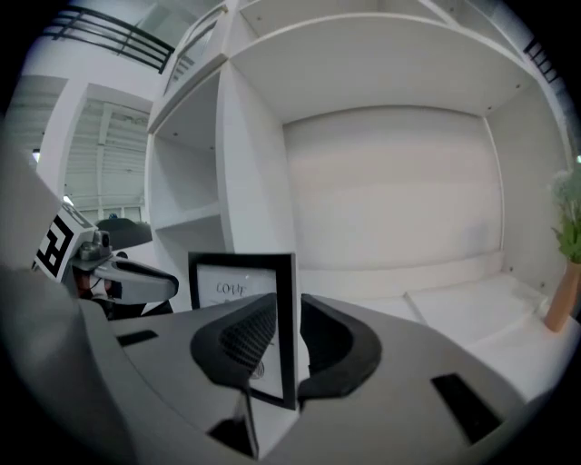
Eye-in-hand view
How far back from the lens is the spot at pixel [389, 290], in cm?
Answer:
29.5 cm.
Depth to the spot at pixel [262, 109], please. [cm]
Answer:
23.3 cm or so.
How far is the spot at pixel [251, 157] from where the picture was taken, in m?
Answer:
0.196 m.
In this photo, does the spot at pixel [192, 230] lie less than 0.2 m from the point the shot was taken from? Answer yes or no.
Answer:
no
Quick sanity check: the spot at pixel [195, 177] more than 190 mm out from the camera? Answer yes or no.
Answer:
yes
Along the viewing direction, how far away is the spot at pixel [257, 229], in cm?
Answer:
I'd say 20.4 cm.
